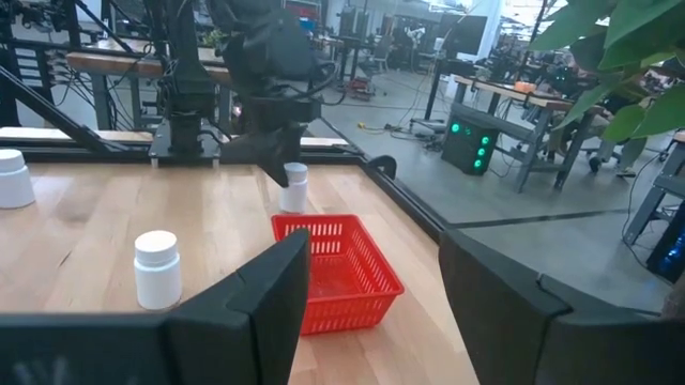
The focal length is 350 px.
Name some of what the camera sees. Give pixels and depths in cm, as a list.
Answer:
- basket [337, 266]: 44.4 cm

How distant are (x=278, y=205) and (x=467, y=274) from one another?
20.10 inches

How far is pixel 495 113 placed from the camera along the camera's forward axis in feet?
12.84

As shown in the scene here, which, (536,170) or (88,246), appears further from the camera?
(536,170)

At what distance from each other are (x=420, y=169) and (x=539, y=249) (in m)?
1.45

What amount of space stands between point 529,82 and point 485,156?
3.062 ft

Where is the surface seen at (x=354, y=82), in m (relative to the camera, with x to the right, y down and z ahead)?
(0.186, -1.616, 5.078)

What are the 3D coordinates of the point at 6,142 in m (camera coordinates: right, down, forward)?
(-0.586, -0.087, 0.597)

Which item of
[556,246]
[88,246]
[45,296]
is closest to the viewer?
[45,296]

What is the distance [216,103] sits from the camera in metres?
0.65

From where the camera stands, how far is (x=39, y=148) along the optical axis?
0.60 metres

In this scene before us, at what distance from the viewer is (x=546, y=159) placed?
3.61m

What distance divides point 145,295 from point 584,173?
16.372 ft

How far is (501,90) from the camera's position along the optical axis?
3.25 meters

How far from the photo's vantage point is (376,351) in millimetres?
334

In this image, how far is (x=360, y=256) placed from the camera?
0.43 m

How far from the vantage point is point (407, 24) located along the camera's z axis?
4643 millimetres

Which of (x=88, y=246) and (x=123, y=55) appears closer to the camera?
(x=88, y=246)
